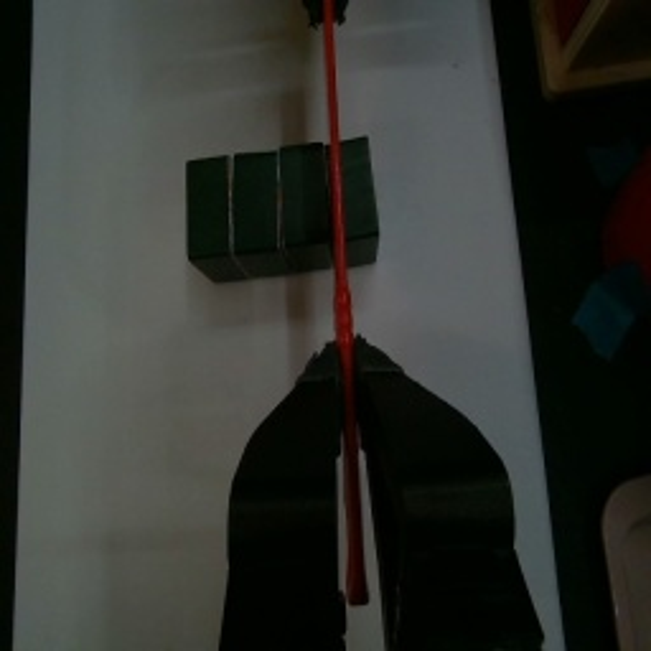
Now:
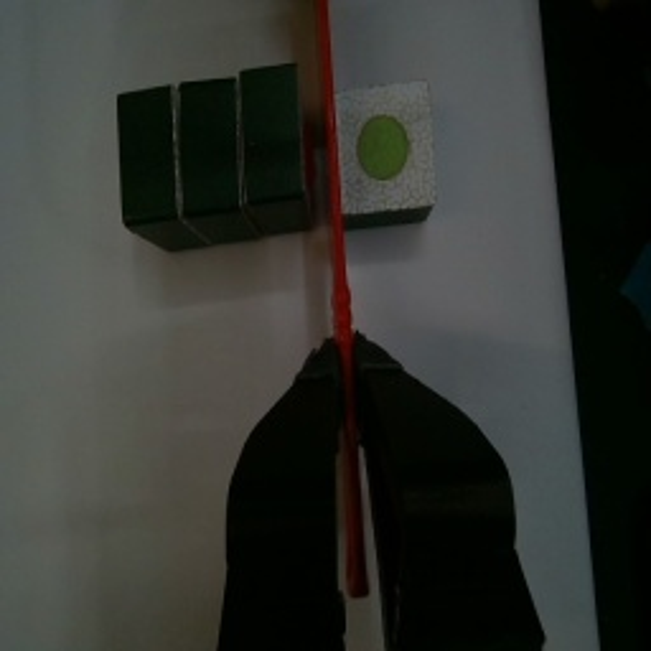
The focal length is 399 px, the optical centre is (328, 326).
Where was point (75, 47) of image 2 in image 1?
[156, 126]
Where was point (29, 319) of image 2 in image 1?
[108, 332]
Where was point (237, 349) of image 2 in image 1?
[274, 363]
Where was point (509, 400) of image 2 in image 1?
[492, 412]
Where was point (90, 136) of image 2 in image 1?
[164, 192]
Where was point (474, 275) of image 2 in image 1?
[463, 312]
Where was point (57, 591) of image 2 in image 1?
[118, 557]
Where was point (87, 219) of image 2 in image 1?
[159, 256]
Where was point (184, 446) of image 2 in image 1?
[228, 440]
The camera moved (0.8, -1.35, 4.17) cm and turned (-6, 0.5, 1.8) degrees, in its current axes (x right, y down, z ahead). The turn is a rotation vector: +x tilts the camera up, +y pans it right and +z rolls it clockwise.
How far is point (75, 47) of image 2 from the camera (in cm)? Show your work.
In image 1: (156, 126)
Lens distortion: small, but non-square pixels can throw off triangulation
Depth ≈ 17.1 cm
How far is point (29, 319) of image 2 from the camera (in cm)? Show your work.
In image 1: (108, 332)
Lens distortion: small
Corrected for the turn = (108, 332) rotated by (6, -0.5, -1.8) degrees = (102, 297)
Shift in x = 102 - 29 = 73 px
Pixels from centre = 102 - 328 = -226 px
Depth = (focal length * move right - pixels from centre * move ahead) / shift = (399 * 0.8 - (-226) * 4.17) / 73 = (319.2 - (-942.42)) / 73 = 1261.62 / 73 = 17.3 cm
